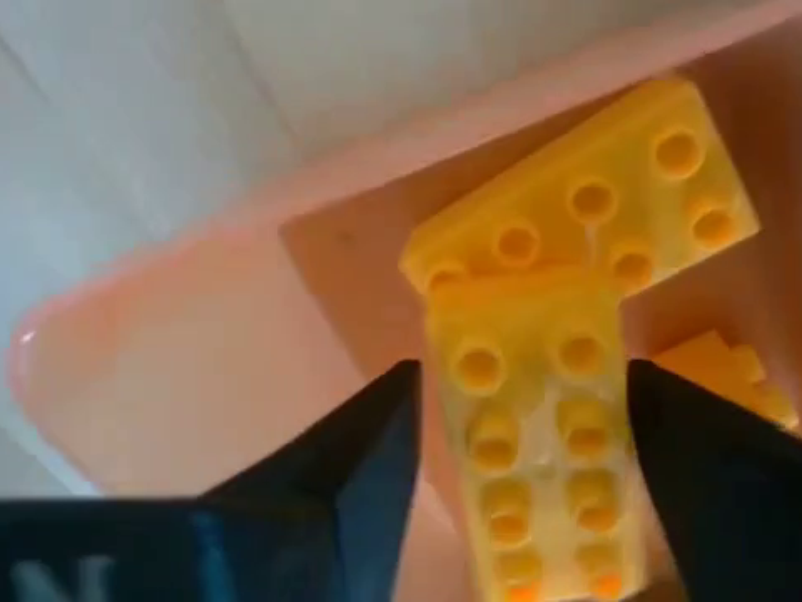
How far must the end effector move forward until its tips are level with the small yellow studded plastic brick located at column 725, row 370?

About 1.1 in, forward only.

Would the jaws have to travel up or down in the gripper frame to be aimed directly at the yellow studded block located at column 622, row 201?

Move the gripper up.

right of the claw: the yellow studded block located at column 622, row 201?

yes

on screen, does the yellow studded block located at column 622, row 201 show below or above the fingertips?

In the 2D image, the yellow studded block located at column 622, row 201 is above the fingertips.

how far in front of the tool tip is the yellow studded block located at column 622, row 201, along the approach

About 0.3 in.

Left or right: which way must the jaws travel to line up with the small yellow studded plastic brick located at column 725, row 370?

Right, no doubt.

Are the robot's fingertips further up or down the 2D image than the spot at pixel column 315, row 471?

In the 2D image, the robot's fingertips appear further up.

